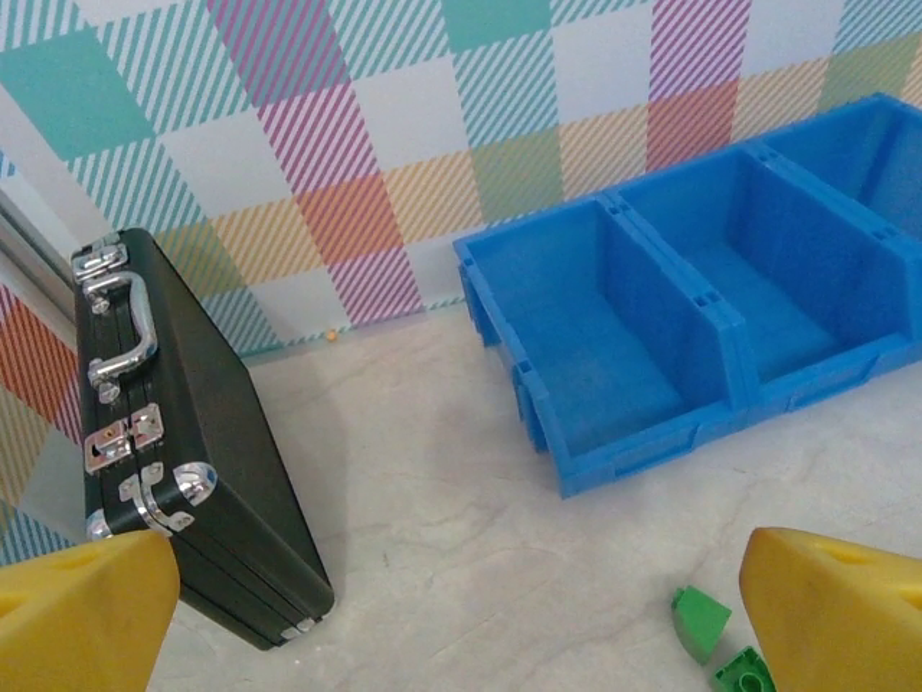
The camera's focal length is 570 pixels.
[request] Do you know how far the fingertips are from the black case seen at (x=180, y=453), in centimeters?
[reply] 24.1 centimeters
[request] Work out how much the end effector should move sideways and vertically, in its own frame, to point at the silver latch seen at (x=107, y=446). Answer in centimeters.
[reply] left 17.9 centimeters and down 10.1 centimeters
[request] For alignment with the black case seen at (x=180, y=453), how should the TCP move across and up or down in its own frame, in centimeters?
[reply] left 14.0 centimeters and down 10.2 centimeters
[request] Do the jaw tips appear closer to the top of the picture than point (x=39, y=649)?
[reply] yes
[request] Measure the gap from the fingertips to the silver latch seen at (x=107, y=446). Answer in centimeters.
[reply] 26.8 centimeters
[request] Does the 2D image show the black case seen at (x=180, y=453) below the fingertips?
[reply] no
